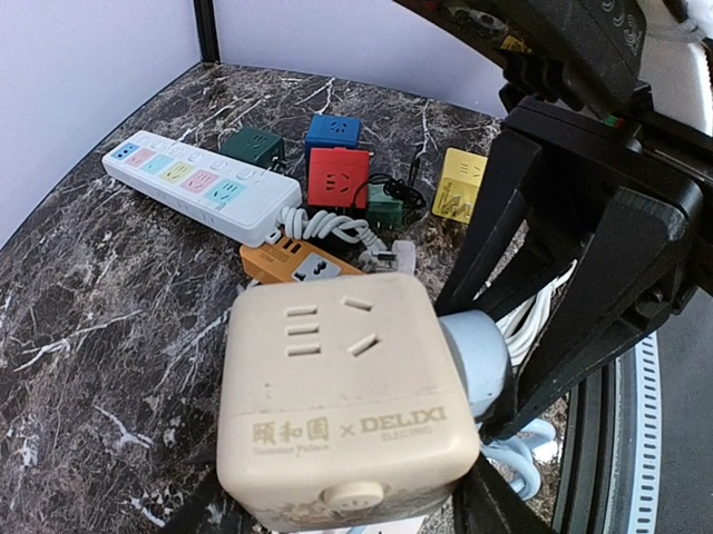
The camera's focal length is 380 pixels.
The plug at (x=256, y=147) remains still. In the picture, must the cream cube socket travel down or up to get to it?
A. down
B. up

B

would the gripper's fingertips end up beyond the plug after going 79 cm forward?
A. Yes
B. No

A

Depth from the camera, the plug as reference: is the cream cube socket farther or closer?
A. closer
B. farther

A

